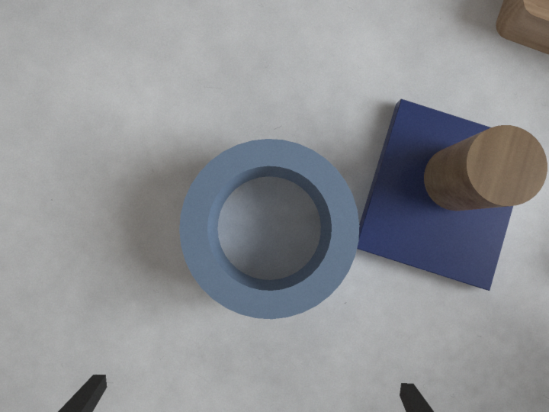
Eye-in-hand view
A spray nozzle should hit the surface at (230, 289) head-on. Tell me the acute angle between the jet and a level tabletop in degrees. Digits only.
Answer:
90
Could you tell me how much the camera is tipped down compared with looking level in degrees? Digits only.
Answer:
87
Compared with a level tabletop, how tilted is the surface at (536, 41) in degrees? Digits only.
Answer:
90
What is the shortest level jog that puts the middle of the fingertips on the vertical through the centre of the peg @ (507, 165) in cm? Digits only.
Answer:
16.5
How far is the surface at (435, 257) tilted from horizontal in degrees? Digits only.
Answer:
0
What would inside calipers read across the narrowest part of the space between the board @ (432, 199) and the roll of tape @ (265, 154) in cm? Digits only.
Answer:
0.8
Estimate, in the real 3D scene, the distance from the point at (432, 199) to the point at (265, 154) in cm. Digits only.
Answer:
12.7
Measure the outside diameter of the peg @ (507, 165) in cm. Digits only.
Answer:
4.6
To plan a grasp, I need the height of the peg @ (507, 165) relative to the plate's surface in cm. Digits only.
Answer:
5.9
